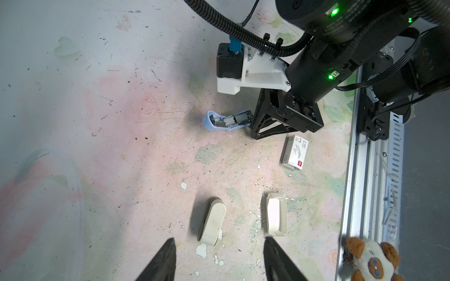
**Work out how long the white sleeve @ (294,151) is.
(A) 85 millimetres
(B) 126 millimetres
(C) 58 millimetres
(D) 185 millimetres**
C

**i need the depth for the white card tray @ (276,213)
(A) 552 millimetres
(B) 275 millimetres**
B

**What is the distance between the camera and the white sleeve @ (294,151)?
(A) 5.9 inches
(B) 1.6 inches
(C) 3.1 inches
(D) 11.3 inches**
D

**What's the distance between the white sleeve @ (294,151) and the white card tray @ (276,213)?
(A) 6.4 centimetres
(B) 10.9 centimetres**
B

